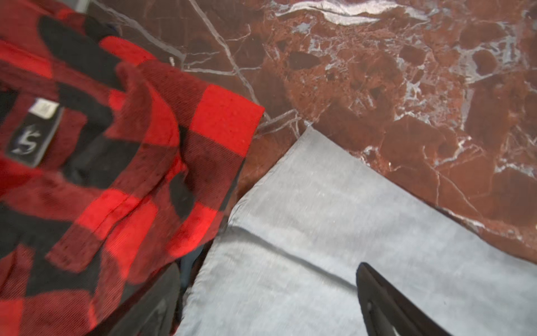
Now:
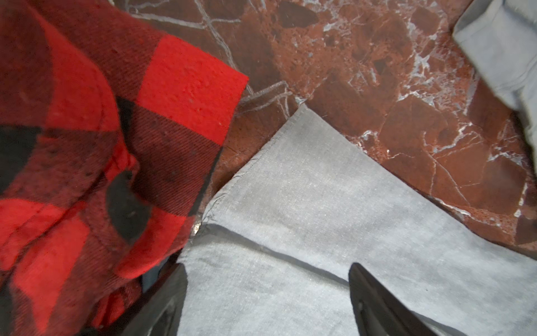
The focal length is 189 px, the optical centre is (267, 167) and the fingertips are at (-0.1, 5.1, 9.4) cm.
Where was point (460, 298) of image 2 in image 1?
[485, 316]
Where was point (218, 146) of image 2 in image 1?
[241, 158]
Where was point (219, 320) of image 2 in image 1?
[240, 314]
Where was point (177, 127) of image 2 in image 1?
[214, 144]
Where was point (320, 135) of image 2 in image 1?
[326, 151]
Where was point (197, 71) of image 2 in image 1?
[228, 106]
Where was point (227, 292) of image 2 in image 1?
[247, 288]
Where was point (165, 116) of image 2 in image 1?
[207, 137]
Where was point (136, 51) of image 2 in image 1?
[191, 96]
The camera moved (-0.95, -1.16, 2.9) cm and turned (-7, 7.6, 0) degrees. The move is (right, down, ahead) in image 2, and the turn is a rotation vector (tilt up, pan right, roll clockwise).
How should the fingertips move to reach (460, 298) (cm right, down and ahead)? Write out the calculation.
Match in image 1: (485, 316)
Lens distortion: small
Without the rotation = (485, 316) rotated by (7, -7.6, 0) degrees = (421, 267)
Parallax in x = 421 - 460 = -39 px
Pixels from centre = 421 - 267 = 154 px
Depth = (focal length × move right - pixels from centre × move ahead) / parallax = (189 × (-0.95) - 154 × 2.9) / (-39) = (-179.55 - 446.6) / (-39) = -626.15 / (-39) = 16.1 cm
Right of the camera ≈ 16.5 cm
Down from the camera ≈ 10.4 cm
Offset = (right, down, depth) - fingertips = (16.5, 10.4, 16.1) - (-0.1, 5.1, 9.4) = (16.6, 5.3, 6.7) cm
Would closing now pinch that exact spot? no
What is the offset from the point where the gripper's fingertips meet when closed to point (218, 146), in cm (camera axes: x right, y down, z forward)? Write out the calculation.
Match in image 1: (241, 158)
Lens distortion: small
Without the rotation = (241, 158) rotated by (7, -7.6, 0) degrees = (214, 134)
Parallax in y = 134 - 146 = -12 px
Pixels from centre = 134 - 167 = -33 px
Depth = (focal length × move down - pixels from centre × move ahead) / parallax = (189 × (-1.16) - (-33) × 2.9) / (-12) = (-219.24 - (-95.7)) / (-12) = -123.54 / (-12) = 10.3 cm
Right of the camera = (x - centre x) × depth / focal length = (218 - 267) × 10.3 / 189 = -2.7 cm
Down from the camera = (y - centre y) × depth / focal length = (146 - 167) × 10.3 / 189 = -1.1 cm
Offset = (right, down, depth) - fingertips = (-2.7, -1.1, 10.3) - (-0.1, 5.1, 9.4) = (-2.6, -6.2, 0.9) cm
Would closing now pinch that exact spot? no
